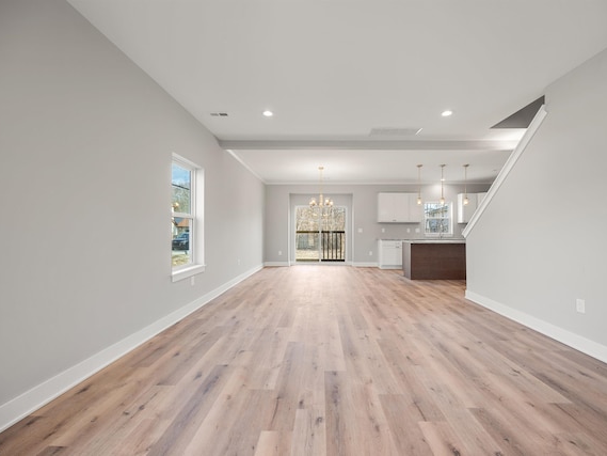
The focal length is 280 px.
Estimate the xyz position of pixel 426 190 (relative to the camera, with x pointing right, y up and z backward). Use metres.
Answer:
(3.75, 1.13, -8.38)

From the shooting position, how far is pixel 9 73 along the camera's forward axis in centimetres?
155

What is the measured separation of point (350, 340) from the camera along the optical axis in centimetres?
274

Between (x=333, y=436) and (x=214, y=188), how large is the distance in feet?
12.8

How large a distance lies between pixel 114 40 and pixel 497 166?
23.3 ft

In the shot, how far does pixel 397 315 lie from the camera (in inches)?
140

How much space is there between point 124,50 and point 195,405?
2.82 m

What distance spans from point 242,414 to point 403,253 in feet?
19.8

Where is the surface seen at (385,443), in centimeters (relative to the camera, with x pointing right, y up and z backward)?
(41, -108, -138)

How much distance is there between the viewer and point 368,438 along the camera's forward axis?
1.42 metres

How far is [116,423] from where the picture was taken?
1573 millimetres

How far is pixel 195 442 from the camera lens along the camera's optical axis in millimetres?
1419

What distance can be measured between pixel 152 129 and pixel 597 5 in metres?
3.72

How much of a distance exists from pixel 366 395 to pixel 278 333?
1.30 m

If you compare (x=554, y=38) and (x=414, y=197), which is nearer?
(x=554, y=38)

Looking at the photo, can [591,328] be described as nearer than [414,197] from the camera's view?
Yes

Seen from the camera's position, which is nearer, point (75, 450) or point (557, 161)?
point (75, 450)

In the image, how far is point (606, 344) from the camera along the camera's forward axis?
87.1 inches

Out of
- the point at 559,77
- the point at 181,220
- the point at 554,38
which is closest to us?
the point at 554,38

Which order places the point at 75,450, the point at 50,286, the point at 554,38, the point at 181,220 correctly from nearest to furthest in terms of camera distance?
the point at 75,450 < the point at 50,286 < the point at 554,38 < the point at 181,220

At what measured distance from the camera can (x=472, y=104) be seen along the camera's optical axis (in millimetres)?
3289

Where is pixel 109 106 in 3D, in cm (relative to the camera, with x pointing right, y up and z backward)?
(-155, 98, -230)

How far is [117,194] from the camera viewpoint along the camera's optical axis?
94.4 inches
